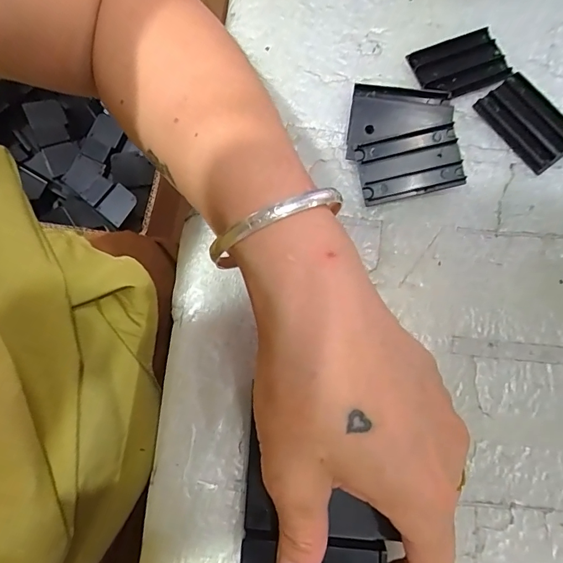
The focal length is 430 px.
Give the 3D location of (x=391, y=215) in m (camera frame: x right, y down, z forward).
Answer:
(0.061, -0.036, 0.240)

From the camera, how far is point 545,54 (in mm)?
261

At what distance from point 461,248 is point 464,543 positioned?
14.6 cm

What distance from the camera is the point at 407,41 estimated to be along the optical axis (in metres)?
0.254

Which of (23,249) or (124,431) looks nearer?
(23,249)

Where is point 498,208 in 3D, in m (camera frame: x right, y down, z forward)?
(0.121, -0.041, 0.241)

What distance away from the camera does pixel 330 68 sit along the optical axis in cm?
26.2

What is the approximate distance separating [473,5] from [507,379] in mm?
222

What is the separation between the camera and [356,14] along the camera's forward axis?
27.2cm

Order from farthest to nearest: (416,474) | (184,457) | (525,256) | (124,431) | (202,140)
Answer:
(124,431) → (525,256) → (184,457) → (202,140) → (416,474)

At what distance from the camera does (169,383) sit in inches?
8.73

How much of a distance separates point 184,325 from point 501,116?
21.4cm

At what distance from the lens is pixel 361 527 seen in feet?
0.605

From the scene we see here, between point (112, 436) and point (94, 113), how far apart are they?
857 millimetres

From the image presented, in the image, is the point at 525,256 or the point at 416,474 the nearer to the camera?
the point at 416,474

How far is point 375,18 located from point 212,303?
203mm

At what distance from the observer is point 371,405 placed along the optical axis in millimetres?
138

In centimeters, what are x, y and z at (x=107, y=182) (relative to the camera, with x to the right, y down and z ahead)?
(-36.4, -20.7, 90.4)

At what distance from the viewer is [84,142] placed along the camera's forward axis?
924mm

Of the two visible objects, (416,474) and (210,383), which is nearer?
(416,474)

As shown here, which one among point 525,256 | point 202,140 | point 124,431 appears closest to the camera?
point 202,140

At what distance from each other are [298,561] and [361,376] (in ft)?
0.277

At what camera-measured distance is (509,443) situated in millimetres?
214
